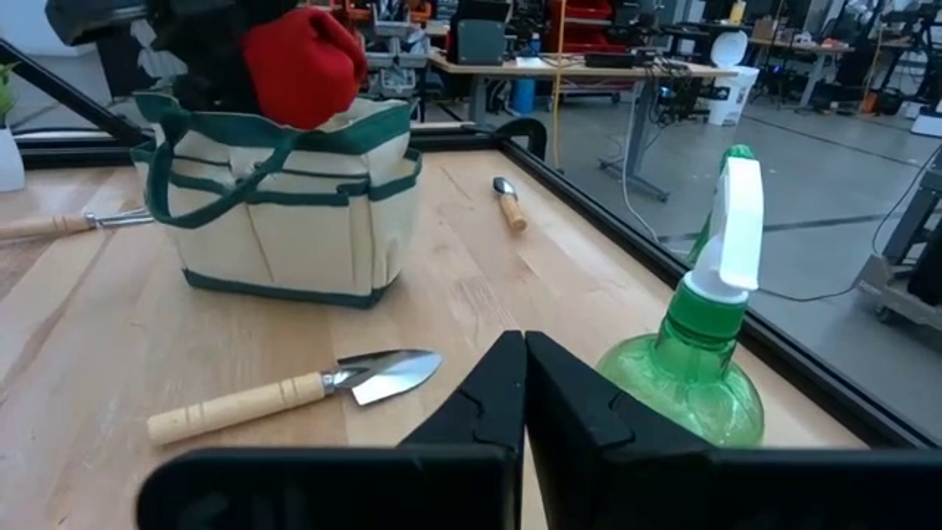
In a swap of the wooden-handled trowel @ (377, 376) and the wooden tool handle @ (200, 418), is the wooden-handled trowel's trip across the image toward the left or right?
left
If a robot asked for the item further left, in the camera's view, chose wrongly, which did it take, the wooden-handled trowel or the wooden tool handle?
the wooden-handled trowel
